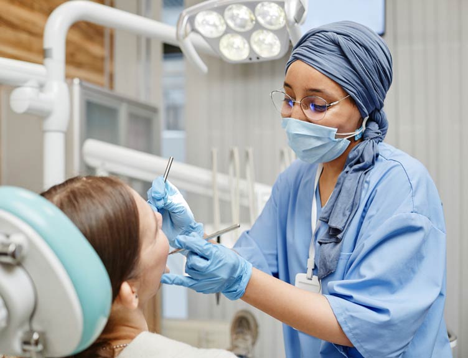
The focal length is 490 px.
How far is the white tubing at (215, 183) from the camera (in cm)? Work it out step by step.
Edge pixels: (214, 147), (217, 229)
Actual size ~ 35.1 cm
Size in pixels = sqrt((217 - 214)**2 + (229 - 147)**2) = 82 px
Distance from the camera = focal length * actual size / size in pixels = 490 * 35.1 / 82 = 209.7 cm
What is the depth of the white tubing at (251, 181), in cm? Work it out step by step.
Edge pixels: (248, 148), (253, 222)
Actual size ~ 32.3 cm
Size in pixels = sqrt((253 - 248)**2 + (222 - 148)**2) = 74 px
Distance from the camera = focal length * actual size / size in pixels = 490 * 32.3 / 74 = 213.9 cm
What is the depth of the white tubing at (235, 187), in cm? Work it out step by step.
Edge pixels: (234, 146), (234, 237)
Actual size ~ 39.4 cm
Size in pixels = 237 - 146 = 91 px
Distance from the camera = focal length * actual size / size in pixels = 490 * 39.4 / 91 = 212.2 cm
